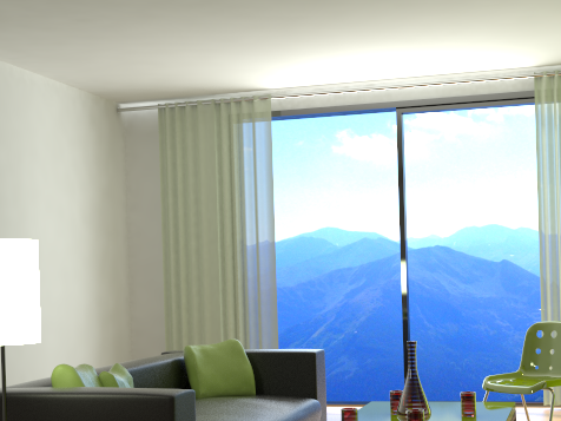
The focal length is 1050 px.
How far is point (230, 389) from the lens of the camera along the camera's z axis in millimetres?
6159

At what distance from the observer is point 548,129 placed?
8118 mm

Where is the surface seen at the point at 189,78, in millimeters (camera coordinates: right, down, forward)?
(-706, -1013, 8149)

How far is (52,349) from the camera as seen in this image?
7.75 metres

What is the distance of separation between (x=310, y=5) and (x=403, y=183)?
276cm

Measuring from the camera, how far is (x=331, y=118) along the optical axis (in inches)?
585

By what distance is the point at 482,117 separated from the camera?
1455 cm

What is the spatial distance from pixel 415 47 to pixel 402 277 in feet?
6.72

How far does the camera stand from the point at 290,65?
7.79 metres

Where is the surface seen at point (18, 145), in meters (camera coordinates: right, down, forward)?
(-1.87, -0.46, 7.46)

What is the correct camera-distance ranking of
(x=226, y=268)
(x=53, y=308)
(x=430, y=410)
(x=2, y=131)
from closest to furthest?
(x=430, y=410), (x=2, y=131), (x=53, y=308), (x=226, y=268)

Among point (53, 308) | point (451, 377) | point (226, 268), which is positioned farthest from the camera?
point (451, 377)

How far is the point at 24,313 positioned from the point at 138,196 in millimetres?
5306

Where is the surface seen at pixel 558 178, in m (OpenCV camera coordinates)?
(2.13, -0.24, 8.07)

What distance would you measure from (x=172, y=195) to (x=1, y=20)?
2.98 m

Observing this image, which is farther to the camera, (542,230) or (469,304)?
(469,304)

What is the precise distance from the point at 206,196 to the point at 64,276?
4.86 ft

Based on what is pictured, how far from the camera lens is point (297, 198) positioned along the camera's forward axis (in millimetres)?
14747

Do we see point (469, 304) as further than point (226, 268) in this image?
Yes

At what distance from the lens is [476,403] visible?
569 cm

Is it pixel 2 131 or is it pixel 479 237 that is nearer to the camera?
pixel 2 131

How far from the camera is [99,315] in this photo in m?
8.55

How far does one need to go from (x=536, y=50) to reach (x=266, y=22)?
2176 mm
